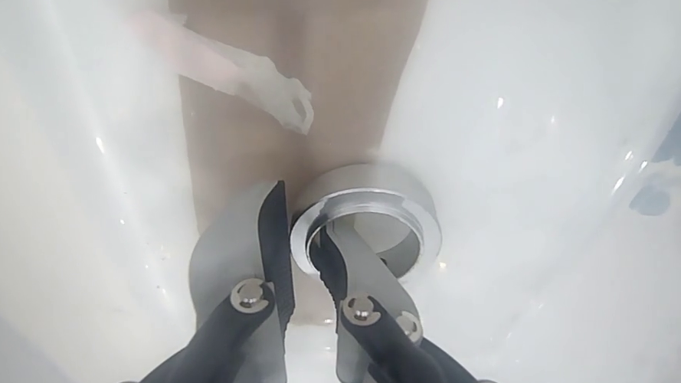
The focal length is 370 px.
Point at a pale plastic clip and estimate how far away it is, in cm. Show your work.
Position in the image: (242, 74)
Endpoints: (129, 19), (313, 111)
Size in the image = √((313 − 129)² + (111 − 19)²) = 206 px
Actual size ≈ 5.4 cm
Depth = focal length × actual size ÷ size in the image = 370 × 5.4 ÷ 206 = 9.7 cm
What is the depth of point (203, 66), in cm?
10.1
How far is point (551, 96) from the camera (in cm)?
10.1
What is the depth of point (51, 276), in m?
0.17
